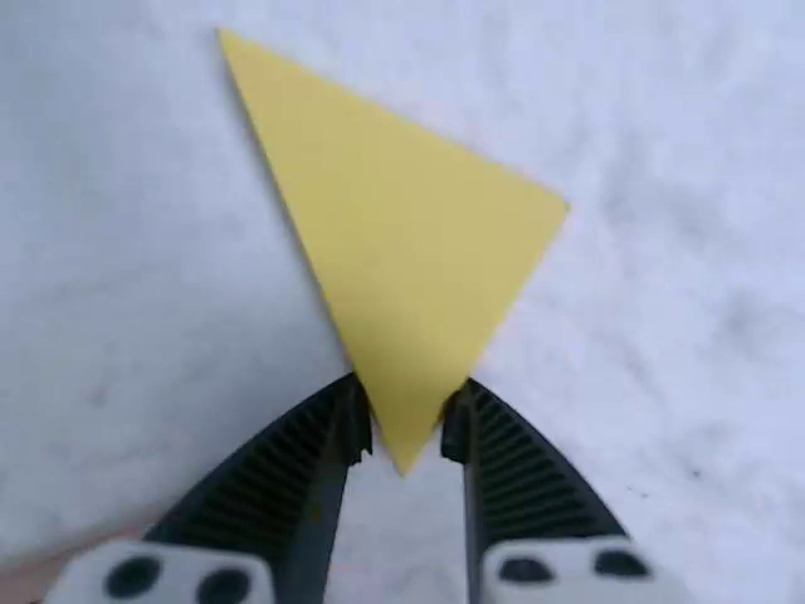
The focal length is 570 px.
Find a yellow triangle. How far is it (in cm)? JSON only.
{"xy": [423, 235], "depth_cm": 10.7}
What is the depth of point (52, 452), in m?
0.147
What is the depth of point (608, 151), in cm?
9.9
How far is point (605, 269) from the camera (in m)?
0.107
